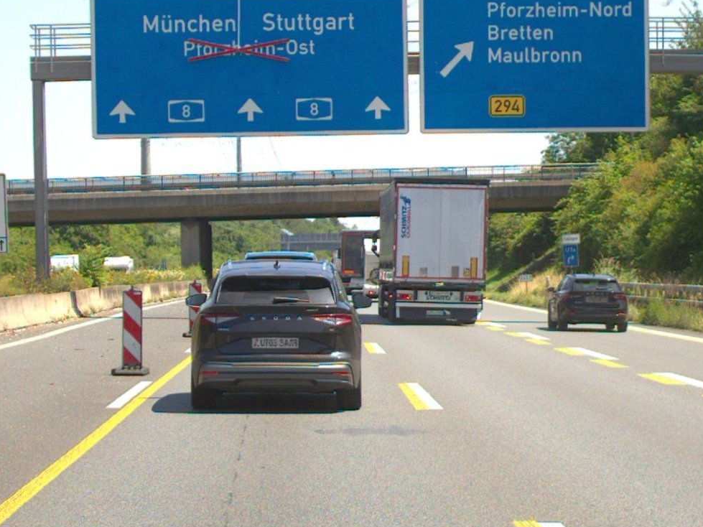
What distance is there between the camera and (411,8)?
72.5 m

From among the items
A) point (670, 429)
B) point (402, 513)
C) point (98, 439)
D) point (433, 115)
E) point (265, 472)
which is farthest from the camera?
point (433, 115)

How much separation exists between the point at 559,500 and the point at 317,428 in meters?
6.97

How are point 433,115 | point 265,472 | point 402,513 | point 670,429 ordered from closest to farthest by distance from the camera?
1. point 402,513
2. point 265,472
3. point 670,429
4. point 433,115

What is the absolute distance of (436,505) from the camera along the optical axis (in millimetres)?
15796

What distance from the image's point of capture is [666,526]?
14.8 metres

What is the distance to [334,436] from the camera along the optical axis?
22027 millimetres

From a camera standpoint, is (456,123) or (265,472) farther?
(456,123)

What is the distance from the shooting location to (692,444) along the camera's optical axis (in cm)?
2146

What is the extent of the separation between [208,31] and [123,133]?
3.90m

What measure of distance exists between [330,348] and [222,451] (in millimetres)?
4976

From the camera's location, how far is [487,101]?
72.5 meters

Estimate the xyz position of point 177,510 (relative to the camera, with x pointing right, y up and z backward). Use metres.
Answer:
(-1.09, -1.54, -15.41)

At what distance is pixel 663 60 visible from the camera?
2859 inches

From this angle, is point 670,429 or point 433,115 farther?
point 433,115

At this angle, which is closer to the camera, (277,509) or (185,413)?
(277,509)

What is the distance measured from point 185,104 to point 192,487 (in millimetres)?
55642

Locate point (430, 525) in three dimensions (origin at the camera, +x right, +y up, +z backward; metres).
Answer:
(0.47, -1.55, -14.64)

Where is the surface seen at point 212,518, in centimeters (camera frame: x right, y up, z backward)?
(-85, -154, -1494)

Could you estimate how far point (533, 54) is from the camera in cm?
7253

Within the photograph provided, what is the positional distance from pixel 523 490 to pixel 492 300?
49.9 m

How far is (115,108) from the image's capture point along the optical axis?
71.8m

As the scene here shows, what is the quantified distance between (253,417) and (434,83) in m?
48.1
